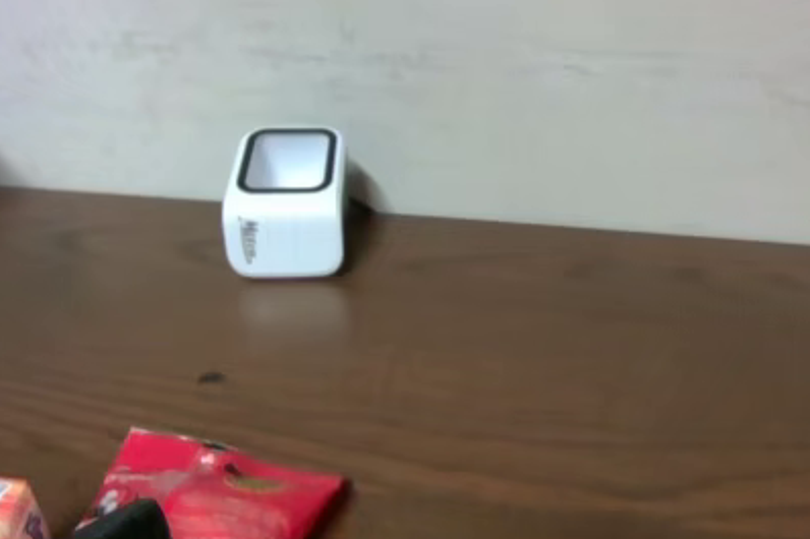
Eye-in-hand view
Prompt: which way must the white barcode scanner at x=283, y=202 travel sideways to end up centred in the photo?
Response: Right

Prompt: Would the gripper, opening to 20 centimetres, be wide enough for the white barcode scanner at x=283, y=202?
Response: Yes

Prompt: If the gripper picked up the white barcode scanner at x=283, y=202, would it bring it closer to the camera or farther from the camera to place it at the red packet at x=243, y=507?
Response: Closer

Prompt: Which is it in the photo: is the white barcode scanner at x=283, y=202 up or down from the red packet at x=243, y=507?
Response: Up

Prompt: Does the red packet at x=243, y=507 have to shift right or left so it's in the horizontal middle of the photo?
Response: Right

